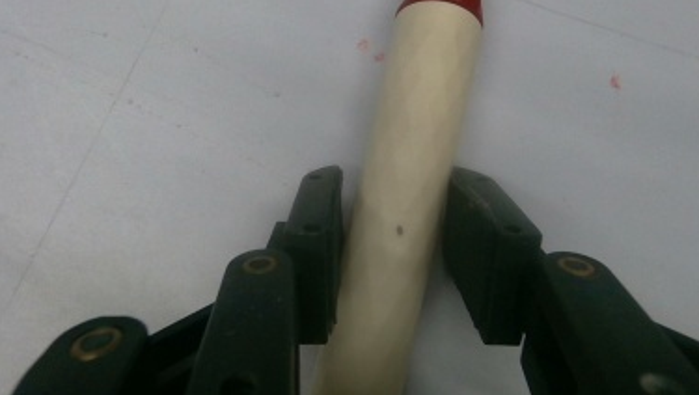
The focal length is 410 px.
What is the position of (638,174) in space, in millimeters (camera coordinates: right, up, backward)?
(86, 7, -117)

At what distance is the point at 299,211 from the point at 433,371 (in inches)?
2.38

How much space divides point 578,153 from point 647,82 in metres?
0.034

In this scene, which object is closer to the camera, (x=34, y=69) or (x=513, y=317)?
(x=513, y=317)

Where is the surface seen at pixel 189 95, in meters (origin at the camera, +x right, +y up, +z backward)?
(-0.047, 0.030, -0.119)

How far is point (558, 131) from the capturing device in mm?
119

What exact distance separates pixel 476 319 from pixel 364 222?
3.0 centimetres

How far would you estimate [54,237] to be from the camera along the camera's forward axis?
0.367ft

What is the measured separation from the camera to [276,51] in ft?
0.400

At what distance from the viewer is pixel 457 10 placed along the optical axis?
0.090 metres

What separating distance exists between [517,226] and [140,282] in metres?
0.095

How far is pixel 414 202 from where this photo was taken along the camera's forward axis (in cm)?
8.6

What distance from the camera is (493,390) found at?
0.106 m

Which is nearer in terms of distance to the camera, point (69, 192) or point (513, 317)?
point (513, 317)

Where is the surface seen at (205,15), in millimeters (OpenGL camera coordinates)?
(-44, 56, -124)

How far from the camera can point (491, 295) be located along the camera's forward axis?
0.074m

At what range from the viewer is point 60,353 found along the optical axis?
0.055 meters

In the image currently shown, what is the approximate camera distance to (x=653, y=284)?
0.365 feet

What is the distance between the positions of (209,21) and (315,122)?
4.6cm

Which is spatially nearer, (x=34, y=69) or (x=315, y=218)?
(x=315, y=218)
